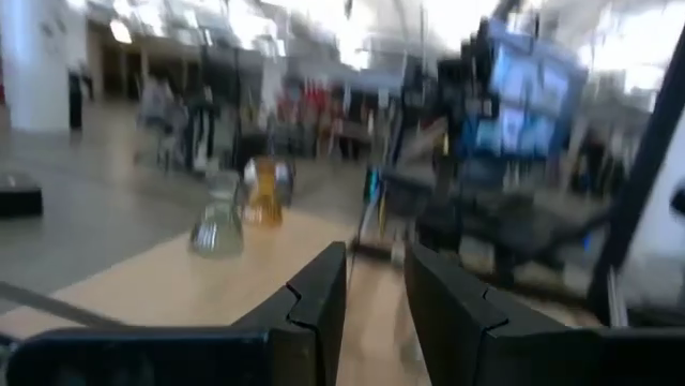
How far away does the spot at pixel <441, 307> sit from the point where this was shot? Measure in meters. 0.076
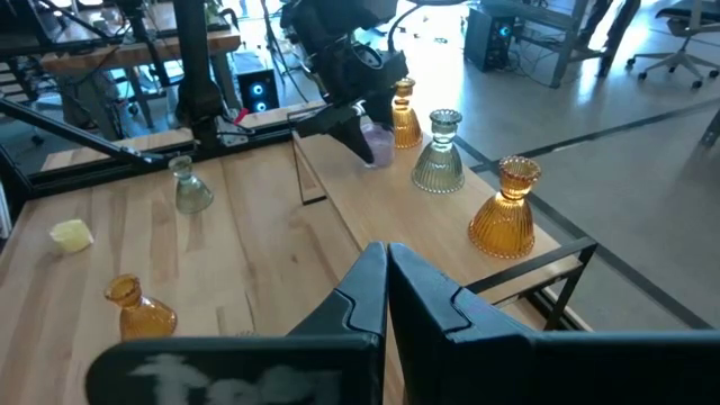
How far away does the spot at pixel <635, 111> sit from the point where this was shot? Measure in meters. 2.731
